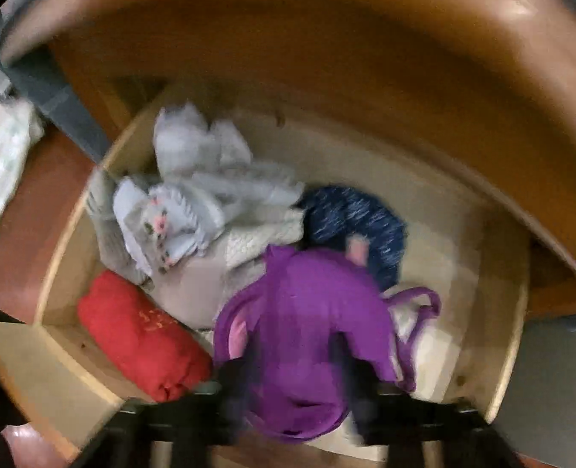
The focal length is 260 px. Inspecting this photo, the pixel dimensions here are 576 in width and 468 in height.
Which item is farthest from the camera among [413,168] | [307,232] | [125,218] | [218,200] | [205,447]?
[413,168]

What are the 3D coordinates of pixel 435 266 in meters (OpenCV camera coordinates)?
(0.138, 0.027, 0.215)

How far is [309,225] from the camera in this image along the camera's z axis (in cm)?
19.6

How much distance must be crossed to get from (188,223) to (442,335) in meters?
0.227

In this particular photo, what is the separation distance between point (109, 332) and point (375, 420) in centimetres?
17.6

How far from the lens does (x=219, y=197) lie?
0.543 feet

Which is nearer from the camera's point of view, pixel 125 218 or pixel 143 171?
pixel 125 218

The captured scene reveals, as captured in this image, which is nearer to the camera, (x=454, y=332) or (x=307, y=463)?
(x=307, y=463)

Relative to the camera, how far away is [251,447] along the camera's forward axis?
0.141 meters

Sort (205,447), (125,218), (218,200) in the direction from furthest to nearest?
(218,200)
(125,218)
(205,447)

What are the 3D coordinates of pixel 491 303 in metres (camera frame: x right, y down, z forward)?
(0.180, 0.055, 0.174)

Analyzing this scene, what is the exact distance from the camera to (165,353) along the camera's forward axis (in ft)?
0.458

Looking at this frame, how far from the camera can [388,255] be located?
0.191m

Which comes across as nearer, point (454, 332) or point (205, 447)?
point (205, 447)

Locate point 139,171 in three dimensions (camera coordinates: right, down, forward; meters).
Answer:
(-0.142, -0.064, 0.219)

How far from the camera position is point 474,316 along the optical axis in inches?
7.47

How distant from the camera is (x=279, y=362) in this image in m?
0.113

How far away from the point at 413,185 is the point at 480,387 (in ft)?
0.649

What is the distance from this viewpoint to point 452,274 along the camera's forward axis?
0.213 m

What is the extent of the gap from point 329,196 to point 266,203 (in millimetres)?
51

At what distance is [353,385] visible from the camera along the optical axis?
75 millimetres

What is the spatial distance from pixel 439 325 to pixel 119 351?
10.25 inches

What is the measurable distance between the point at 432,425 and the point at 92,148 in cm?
32.9
